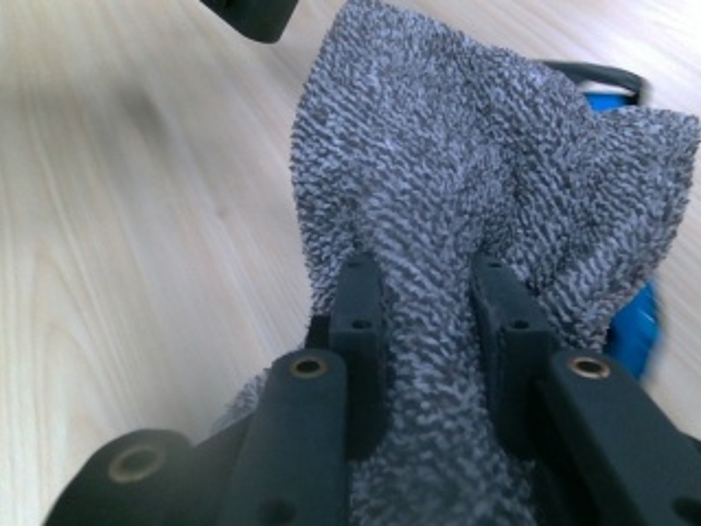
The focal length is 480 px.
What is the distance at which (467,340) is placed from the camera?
74 millimetres

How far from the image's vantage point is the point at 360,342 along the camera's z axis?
2.57 inches

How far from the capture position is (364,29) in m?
0.118

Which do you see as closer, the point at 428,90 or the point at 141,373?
the point at 428,90

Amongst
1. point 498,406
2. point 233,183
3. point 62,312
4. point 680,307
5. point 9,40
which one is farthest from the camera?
point 9,40

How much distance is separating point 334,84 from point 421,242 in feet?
0.141

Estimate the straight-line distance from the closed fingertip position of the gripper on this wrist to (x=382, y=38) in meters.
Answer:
0.062

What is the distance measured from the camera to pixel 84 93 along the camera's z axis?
0.943ft

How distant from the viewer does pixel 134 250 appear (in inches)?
8.63

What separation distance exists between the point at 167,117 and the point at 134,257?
9.2 centimetres

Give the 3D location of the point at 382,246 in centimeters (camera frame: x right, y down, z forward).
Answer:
(0.6, -0.3, 8.9)

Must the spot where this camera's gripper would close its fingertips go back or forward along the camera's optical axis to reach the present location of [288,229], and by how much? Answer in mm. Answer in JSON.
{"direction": "forward", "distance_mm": 104}

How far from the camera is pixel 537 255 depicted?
90mm

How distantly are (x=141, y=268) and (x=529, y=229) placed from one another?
17.6 cm

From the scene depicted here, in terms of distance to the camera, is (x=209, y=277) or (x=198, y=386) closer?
(x=198, y=386)

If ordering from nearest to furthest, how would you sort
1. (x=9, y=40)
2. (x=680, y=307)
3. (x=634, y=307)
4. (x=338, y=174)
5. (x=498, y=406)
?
(x=498, y=406), (x=338, y=174), (x=634, y=307), (x=680, y=307), (x=9, y=40)

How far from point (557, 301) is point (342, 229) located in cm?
4.3

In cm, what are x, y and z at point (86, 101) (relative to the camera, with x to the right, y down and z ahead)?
(-15.2, -9.3, 28.3)

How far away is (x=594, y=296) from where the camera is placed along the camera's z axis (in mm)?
84

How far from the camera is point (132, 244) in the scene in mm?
221

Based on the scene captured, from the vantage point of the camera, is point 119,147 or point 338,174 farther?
point 119,147

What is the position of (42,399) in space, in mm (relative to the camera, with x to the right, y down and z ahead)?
(-116, 52, 186)

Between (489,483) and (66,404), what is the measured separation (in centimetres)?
17.6

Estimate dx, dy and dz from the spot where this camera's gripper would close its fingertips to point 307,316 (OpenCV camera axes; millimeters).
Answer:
(-33, 15, 79)

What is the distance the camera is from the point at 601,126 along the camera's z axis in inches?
4.04

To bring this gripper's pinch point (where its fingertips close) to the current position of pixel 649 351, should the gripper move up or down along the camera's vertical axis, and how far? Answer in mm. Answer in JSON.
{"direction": "down", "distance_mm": 22}

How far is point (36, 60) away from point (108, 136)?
0.103 m
